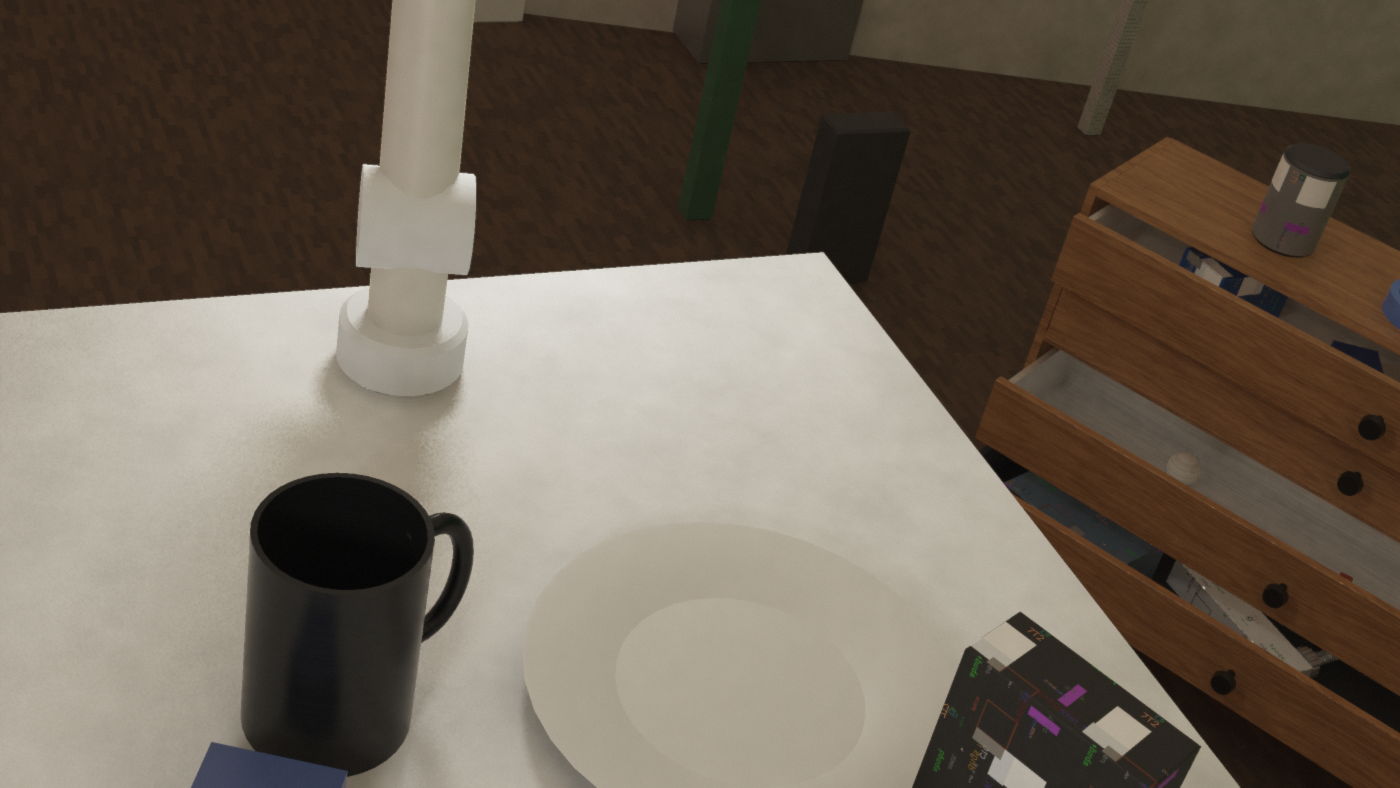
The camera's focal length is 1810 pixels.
The mug at 341,643 sits 30.0in from the camera.
The range offset of the spot at pixel 954,565 beyond the spot at pixel 590,686 is 5.4in.
The depth at the spot at pixel 677,644 is 36.0in.
Of the spot at pixel 537,641 and the spot at pixel 925,780, the one in front from the camera's view is the spot at pixel 925,780.
Looking through the camera, the spot at pixel 234,460 is about 38.2in away.
